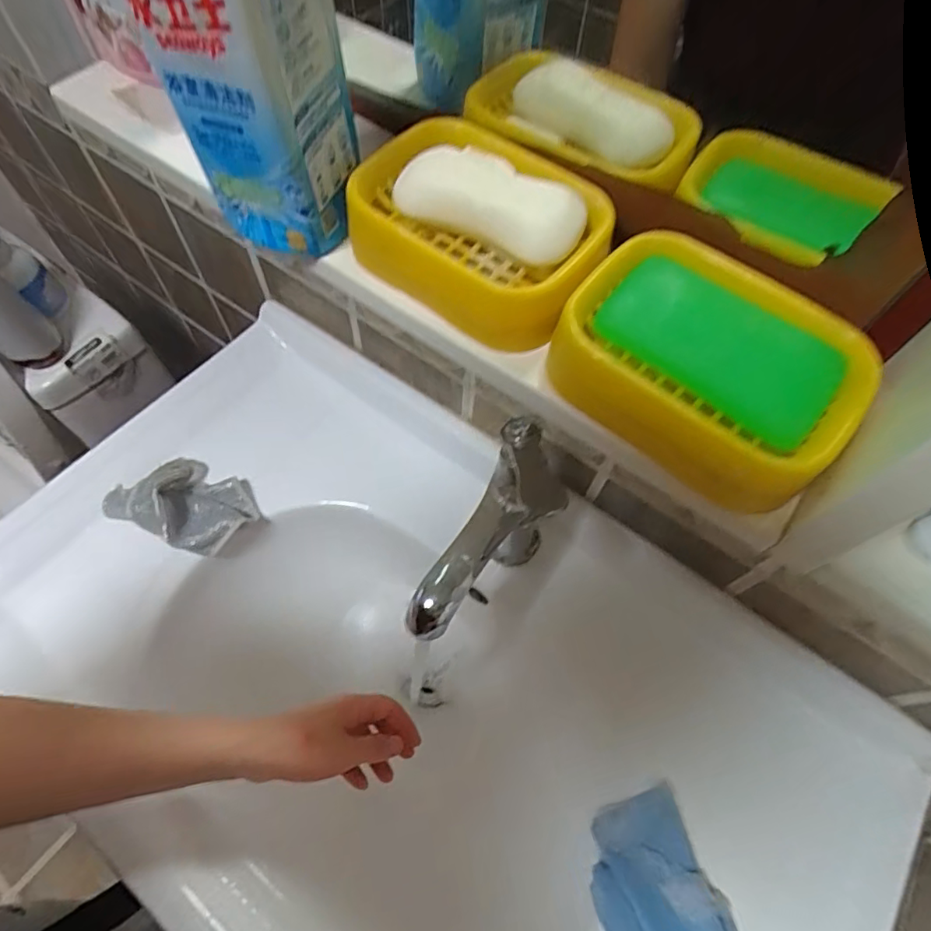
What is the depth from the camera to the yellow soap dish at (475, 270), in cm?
27.2
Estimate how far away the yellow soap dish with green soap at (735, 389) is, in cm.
23.7
